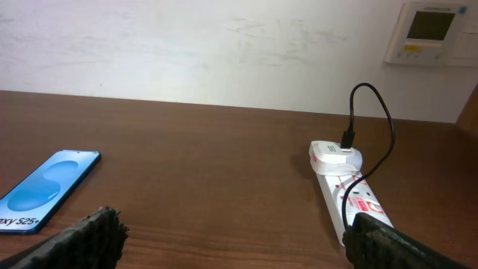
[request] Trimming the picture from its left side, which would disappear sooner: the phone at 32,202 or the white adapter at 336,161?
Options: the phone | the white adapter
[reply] the phone
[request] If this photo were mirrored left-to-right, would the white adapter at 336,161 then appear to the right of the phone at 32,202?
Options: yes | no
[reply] no
